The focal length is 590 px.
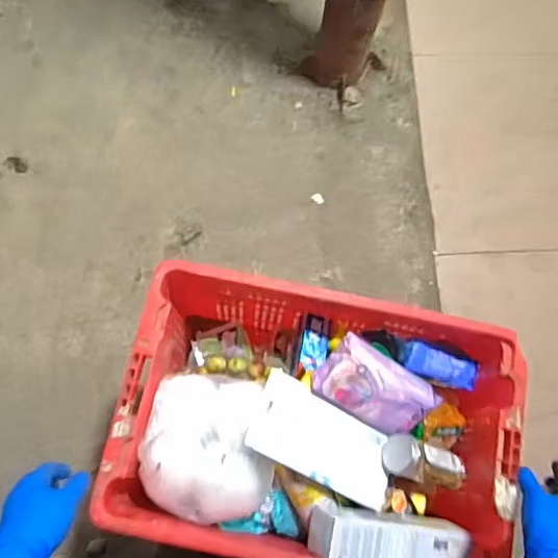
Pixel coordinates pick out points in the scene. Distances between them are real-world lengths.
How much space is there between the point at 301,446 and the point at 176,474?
0.19 m

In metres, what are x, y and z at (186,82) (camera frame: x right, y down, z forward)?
(-0.277, -0.590, 1.781)

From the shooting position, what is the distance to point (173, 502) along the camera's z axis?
35.24 inches

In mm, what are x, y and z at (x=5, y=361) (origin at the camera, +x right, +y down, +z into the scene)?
(-701, 212, 1519)

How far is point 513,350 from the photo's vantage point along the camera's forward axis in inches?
37.50

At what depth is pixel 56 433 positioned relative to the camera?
1.49 metres

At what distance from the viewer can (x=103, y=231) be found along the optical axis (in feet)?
5.39

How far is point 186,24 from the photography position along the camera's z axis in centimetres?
182.3

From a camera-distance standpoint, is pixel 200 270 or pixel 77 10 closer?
pixel 200 270

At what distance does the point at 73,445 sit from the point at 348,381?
89.4 centimetres

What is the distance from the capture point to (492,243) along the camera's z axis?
1.78 m

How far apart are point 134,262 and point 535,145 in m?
1.23

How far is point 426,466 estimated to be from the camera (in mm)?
940

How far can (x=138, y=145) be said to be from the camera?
1726 mm

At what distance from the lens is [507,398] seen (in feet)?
3.05

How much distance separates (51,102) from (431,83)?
112.5 centimetres

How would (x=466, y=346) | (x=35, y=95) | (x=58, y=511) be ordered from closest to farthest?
1. (x=58, y=511)
2. (x=466, y=346)
3. (x=35, y=95)

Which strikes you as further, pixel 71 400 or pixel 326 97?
pixel 326 97

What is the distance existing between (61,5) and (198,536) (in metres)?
1.63

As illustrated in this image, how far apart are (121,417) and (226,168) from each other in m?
0.98

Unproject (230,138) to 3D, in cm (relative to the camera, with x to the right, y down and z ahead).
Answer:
(-14.1, -40.8, 172.6)

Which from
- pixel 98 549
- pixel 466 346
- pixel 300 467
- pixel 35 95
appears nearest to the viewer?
pixel 300 467

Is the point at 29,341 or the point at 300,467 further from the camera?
the point at 29,341
